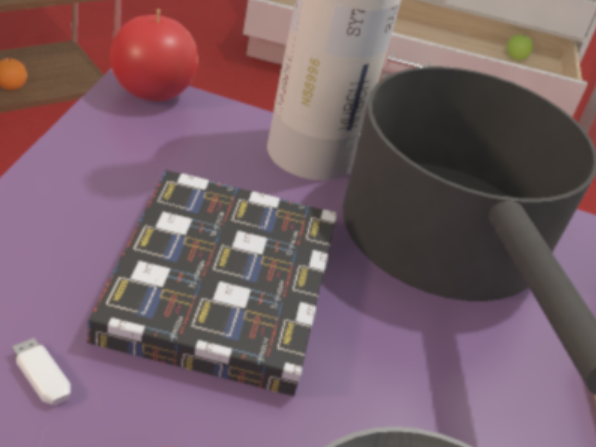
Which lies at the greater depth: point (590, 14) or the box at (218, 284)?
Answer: point (590, 14)
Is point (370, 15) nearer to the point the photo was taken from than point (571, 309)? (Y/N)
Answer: N.
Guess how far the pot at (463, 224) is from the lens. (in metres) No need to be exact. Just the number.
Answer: 0.57
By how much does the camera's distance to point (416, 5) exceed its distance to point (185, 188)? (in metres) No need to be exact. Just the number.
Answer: 1.67
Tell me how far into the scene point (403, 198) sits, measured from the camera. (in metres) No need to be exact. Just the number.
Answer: 0.58
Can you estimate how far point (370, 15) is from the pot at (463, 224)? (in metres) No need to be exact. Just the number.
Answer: 0.16
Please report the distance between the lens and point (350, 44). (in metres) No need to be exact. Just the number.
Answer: 0.62
